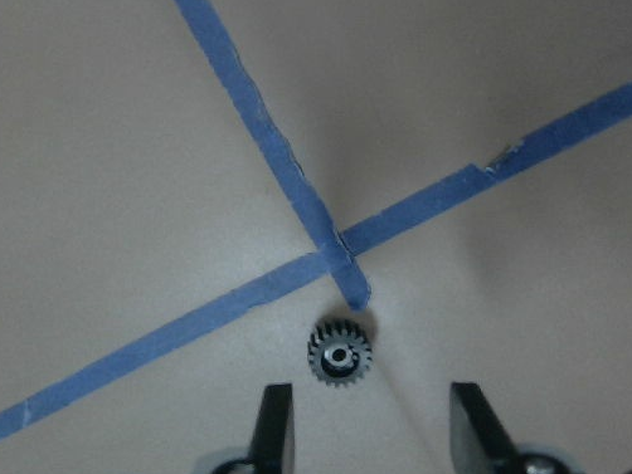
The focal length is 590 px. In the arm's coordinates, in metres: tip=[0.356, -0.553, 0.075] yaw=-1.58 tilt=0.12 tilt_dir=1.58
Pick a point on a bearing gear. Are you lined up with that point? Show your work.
Bearing gear: pixel (340, 352)
Where the gripper would land: (379, 330)
Error right in the image ≈ -0.015 m
Error up in the image ≈ -0.008 m
Image right, in the arm's axes = (cos(yaw), sin(yaw)) = (cos(-1.58), sin(-1.58)) = (-0.009, -1.000)
Image up, in the arm's axes = (-sin(yaw), cos(yaw)) = (1.000, -0.009)
Move = error right × image right + error up × image up = -0.015 × (-0.009, -1.000) + (-0.008) × (1.000, -0.009) = (-0.008, 0.015) m
New position = tip + move = (0.356, -0.553) + (-0.008, 0.015) = (0.348, -0.538) m
Length of the move = √((-0.008)² + 0.015²) = 0.017 m
Lined up (within 0.02 m)? 0.017 < 0.02, so yes
